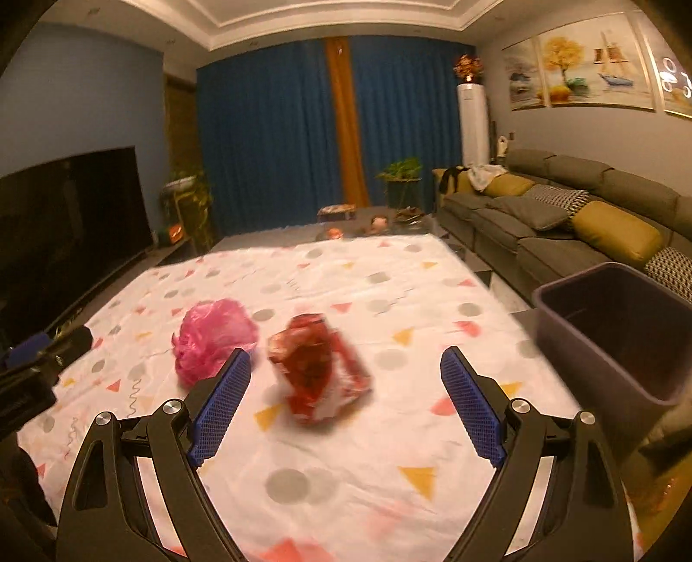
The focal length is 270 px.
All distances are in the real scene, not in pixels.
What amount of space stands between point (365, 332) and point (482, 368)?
0.137 meters

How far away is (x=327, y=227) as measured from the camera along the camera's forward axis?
161.4 cm

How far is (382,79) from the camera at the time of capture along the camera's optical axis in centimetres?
246.1

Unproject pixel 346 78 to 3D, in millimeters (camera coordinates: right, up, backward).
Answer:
(20, 2381, -2454)

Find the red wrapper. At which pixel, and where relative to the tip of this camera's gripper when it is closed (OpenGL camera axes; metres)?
(316,362), offset (-0.022, -0.021, -0.058)

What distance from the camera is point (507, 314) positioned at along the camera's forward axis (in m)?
0.298

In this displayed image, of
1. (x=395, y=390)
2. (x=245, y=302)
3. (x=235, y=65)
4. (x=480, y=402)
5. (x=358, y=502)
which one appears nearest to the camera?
(x=480, y=402)

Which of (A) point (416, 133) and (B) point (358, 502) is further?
(A) point (416, 133)

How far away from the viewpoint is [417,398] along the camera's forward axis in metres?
0.212

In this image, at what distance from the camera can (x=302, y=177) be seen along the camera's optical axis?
116.34 inches

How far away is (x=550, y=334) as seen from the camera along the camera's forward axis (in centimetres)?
21.9

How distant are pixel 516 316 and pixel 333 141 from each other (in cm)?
302.8

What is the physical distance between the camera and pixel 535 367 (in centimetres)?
21.3

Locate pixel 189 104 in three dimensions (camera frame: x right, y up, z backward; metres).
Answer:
(-1.892, 2.183, -2.310)

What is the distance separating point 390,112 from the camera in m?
2.648

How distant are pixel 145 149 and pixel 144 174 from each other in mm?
247

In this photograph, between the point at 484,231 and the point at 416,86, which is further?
the point at 416,86

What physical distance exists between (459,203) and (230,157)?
262.4 centimetres
